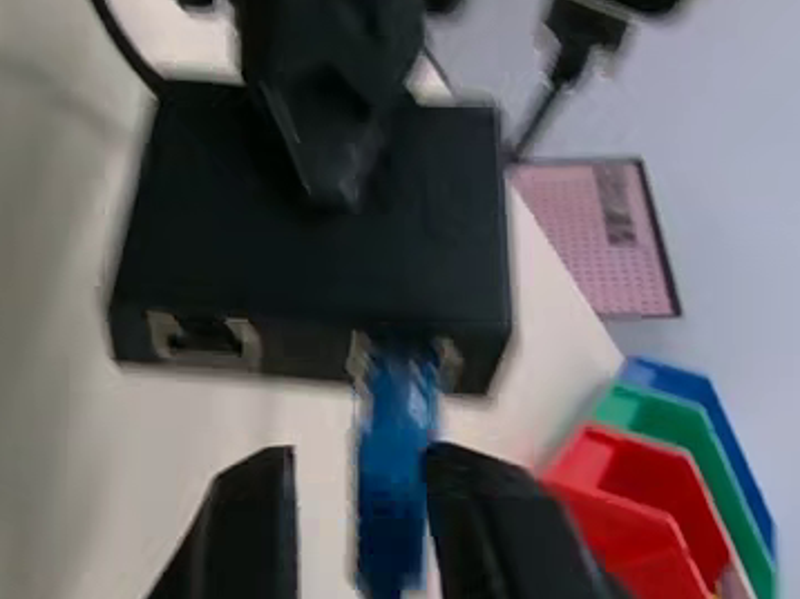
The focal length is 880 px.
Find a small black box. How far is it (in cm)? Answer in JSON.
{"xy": [235, 276], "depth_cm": 11.6}
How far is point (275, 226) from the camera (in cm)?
11.9
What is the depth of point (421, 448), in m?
0.101
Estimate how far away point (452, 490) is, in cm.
8.5
